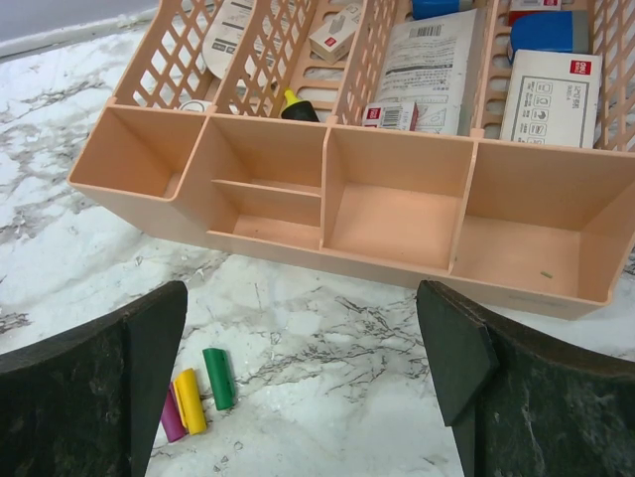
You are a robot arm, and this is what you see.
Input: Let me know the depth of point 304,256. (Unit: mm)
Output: Looks like 264 mm.
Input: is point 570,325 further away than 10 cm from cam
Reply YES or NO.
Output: YES
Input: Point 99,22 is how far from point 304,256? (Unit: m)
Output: Just about 0.422 m.
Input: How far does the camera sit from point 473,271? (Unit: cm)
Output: I'd say 26.2 cm.
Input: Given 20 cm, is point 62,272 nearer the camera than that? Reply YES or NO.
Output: NO
